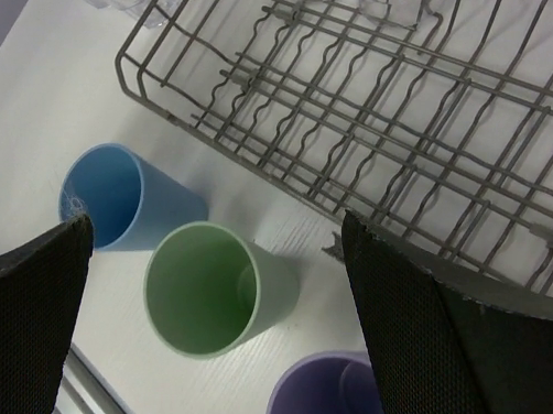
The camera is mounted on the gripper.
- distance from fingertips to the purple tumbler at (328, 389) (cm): 23
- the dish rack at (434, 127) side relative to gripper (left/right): right
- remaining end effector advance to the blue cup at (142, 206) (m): 0.10
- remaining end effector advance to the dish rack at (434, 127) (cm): 17
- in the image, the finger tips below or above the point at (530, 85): below
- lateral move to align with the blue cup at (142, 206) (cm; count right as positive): -5
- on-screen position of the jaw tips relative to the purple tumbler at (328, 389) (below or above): above
